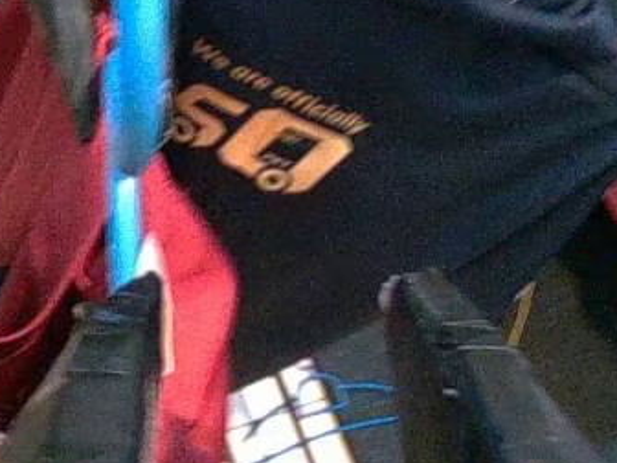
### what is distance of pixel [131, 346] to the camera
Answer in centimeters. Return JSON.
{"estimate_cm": 8.2}

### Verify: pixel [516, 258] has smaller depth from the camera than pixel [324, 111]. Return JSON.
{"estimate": false}

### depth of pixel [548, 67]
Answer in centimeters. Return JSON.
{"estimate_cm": 40.7}

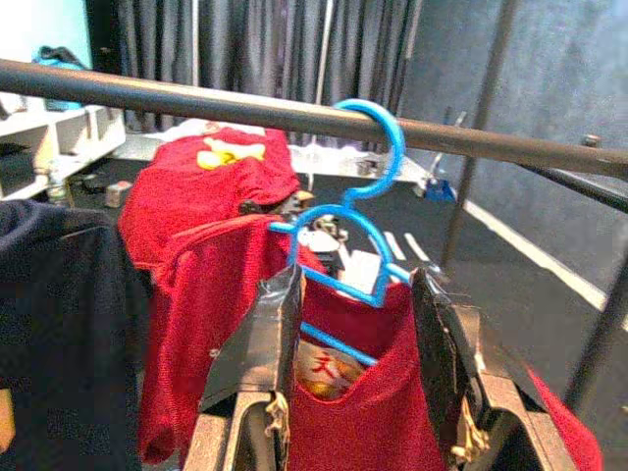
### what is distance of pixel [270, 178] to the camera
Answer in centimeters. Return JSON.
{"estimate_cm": 139.8}

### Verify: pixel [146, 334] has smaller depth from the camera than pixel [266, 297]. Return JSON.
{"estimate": false}

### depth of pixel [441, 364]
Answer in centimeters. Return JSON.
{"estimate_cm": 7.8}

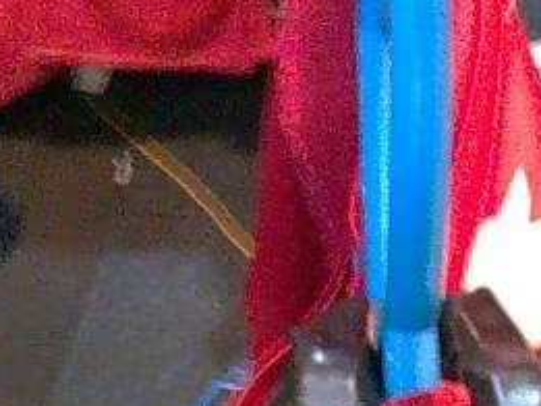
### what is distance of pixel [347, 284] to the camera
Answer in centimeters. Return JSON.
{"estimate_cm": 12.7}

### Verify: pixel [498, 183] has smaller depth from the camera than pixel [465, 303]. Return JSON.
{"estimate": false}

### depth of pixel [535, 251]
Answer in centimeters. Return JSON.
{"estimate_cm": 12.0}

